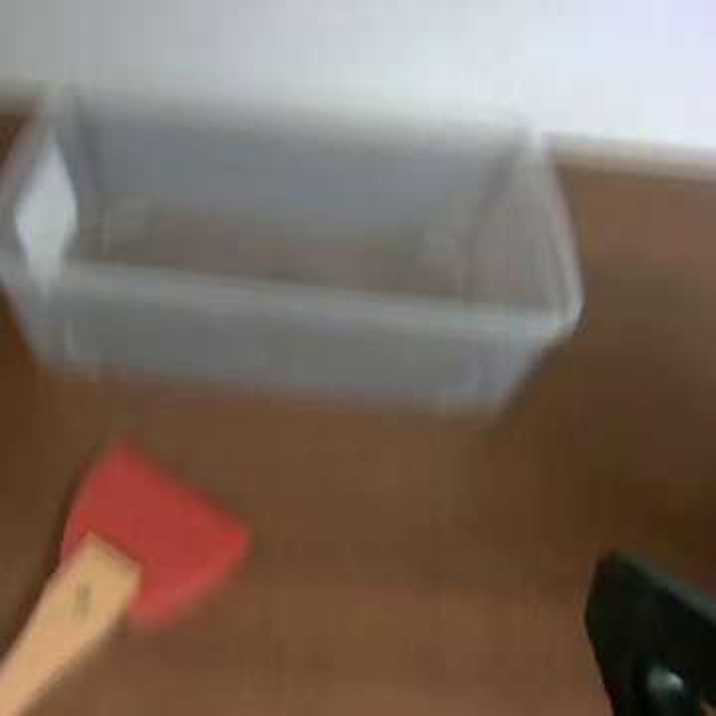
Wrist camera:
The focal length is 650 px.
Operator: How far from the camera would you say the orange-bladed scraper is? Tell me briefly.
Robot: I'd say 33.0 cm.
